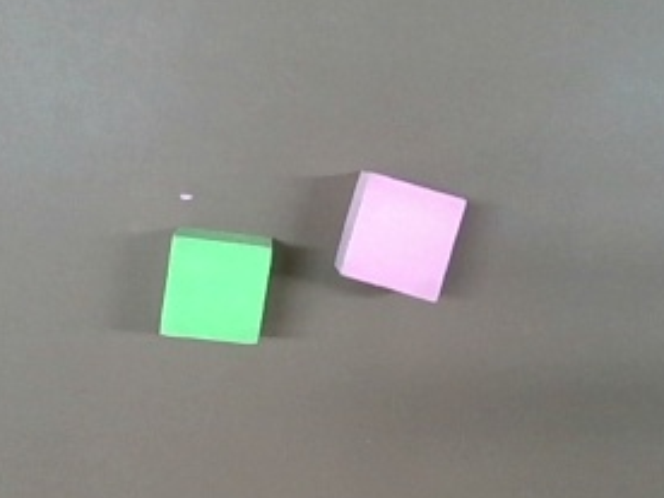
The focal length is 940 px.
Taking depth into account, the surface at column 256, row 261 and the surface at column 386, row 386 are 13.8 centimetres apart.
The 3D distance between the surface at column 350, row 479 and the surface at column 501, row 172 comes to 22.8 centimetres.
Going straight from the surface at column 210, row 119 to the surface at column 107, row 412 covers 20.6 centimetres.
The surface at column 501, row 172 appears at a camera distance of 61.4 centimetres.
